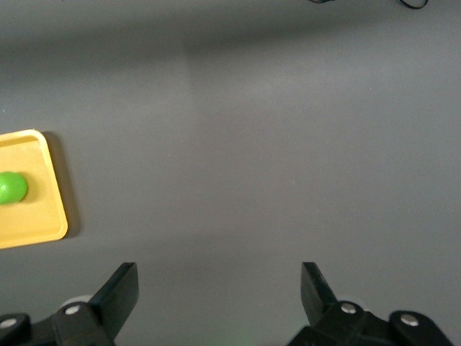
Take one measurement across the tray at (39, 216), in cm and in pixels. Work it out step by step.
Actual size: about 27.8 cm
Edge pixels: (34, 130), (34, 244)
Size in the image = 244 - 130 = 114 px
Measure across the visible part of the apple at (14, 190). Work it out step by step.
Actual size: about 7.1 cm
Edge pixels: (14, 172), (14, 202)
Size in the image = 202 - 172 = 30 px
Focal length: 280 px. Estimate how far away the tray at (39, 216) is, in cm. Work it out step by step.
Depth = focal length * actual size / size in the image = 280 * 27.8 / 114 = 68.3 cm
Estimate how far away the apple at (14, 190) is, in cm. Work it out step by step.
Depth = focal length * actual size / size in the image = 280 * 7.1 / 30 = 66.3 cm
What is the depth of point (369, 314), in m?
0.10
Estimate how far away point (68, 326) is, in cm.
9.8
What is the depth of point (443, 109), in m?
0.60
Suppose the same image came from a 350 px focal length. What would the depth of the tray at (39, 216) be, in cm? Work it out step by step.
Depth = focal length * actual size / size in the image = 350 * 27.8 / 114 = 85.4 cm
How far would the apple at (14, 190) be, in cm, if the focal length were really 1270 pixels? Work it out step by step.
Depth = focal length * actual size / size in the image = 1270 * 7.1 / 30 = 300.6 cm
